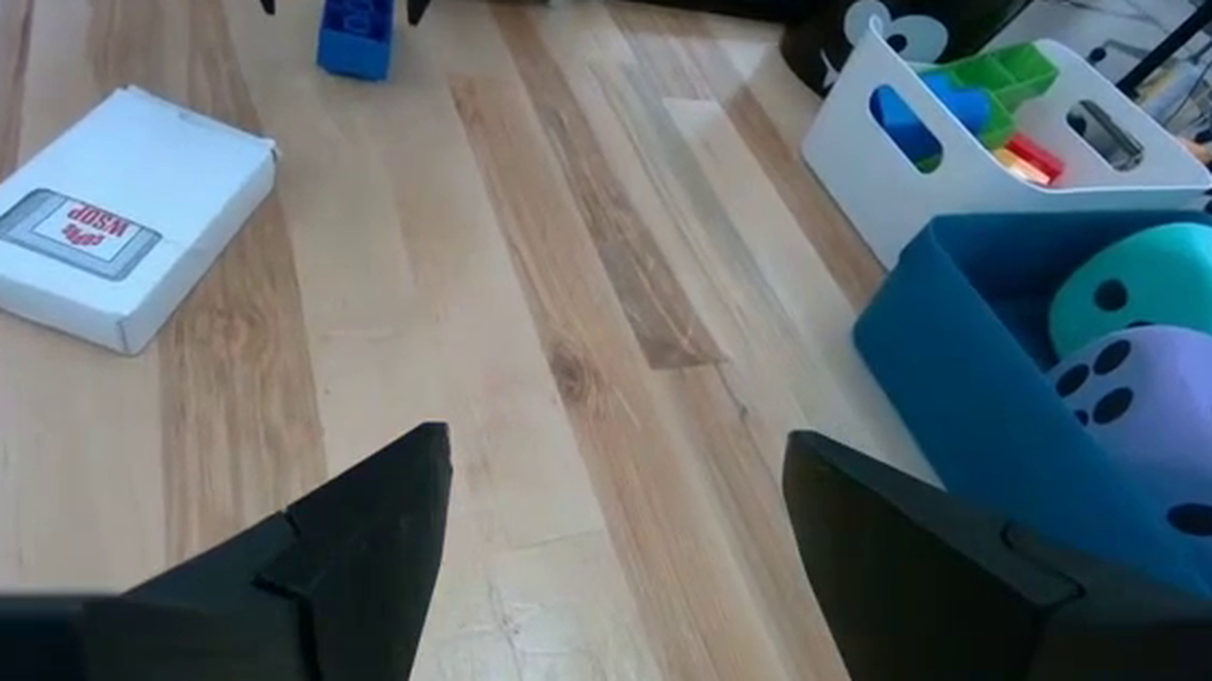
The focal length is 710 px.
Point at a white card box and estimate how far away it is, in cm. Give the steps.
Location: (105, 215)
Endpoints: (37, 155), (194, 282)
Size in pixels = √((194 - 37)² + (282 - 155)²) = 202 px
Real size ≈ 6.6 cm
Depth = focal length × real size / size in pixels = 710 × 6.6 / 202 = 23.2 cm
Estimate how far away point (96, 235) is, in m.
0.224
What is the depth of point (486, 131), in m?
0.349
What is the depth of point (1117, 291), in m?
0.355
